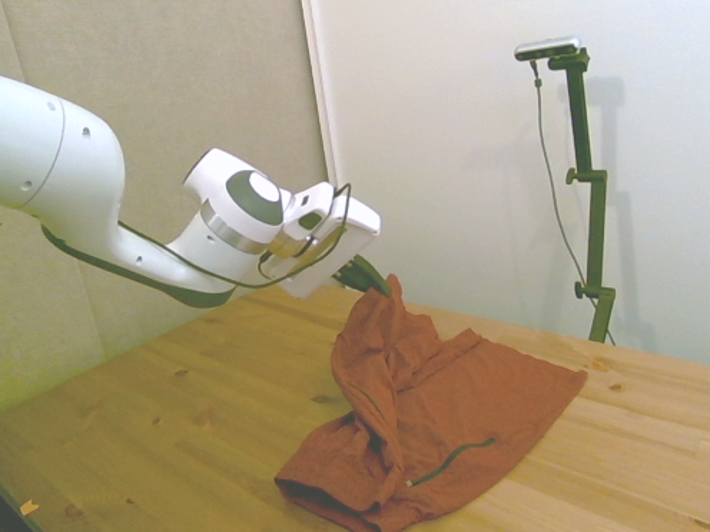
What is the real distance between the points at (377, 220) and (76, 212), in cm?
39.5
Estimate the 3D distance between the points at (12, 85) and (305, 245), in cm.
42.2
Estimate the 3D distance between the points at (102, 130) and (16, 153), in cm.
8.0
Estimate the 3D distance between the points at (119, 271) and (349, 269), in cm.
34.0
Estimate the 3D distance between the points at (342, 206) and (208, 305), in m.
0.219
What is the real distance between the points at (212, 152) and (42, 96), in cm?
27.2
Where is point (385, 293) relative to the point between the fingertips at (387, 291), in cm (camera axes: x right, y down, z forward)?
-0.3, 0.3, -1.1
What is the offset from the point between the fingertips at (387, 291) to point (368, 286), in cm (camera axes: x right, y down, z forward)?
-2.9, -0.9, -1.8
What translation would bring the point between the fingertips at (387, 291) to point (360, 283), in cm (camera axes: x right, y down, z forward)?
-4.3, -1.4, -2.0
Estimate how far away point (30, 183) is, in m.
0.472
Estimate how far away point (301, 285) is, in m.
0.869
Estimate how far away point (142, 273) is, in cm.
63.5
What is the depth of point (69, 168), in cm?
48.6
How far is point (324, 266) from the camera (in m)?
0.840
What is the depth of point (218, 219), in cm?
66.7
